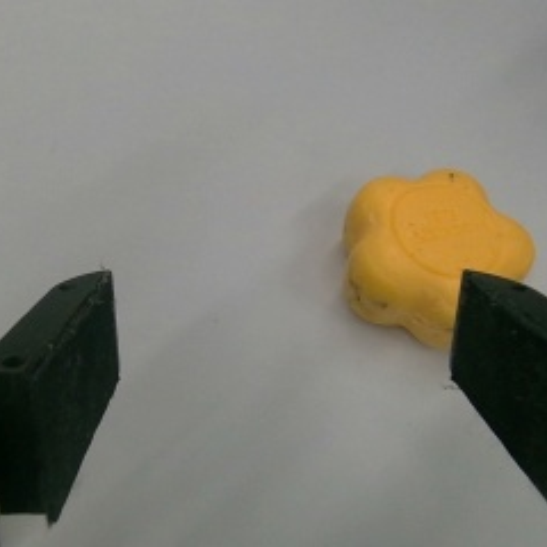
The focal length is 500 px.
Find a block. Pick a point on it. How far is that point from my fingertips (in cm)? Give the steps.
Where the fingertips would meet: pixel (277, 302), depth ≈ 11.2 cm
Block: pixel (434, 251), depth ≈ 15.7 cm
Forward = object depth - fingertip depth = 15.7 - 11.2 = 4.5 cm
Right of the fingertips ≈ 5.4 cm
Down from the fingertips ≈ -1.3 cm
Distance = √(forward² + right² + down²) = √(4.5² + 5.4² + (-1.3)²) = 7.1 cm
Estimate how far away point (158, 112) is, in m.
0.23
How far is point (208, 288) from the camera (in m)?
0.19
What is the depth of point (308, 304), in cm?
18.5
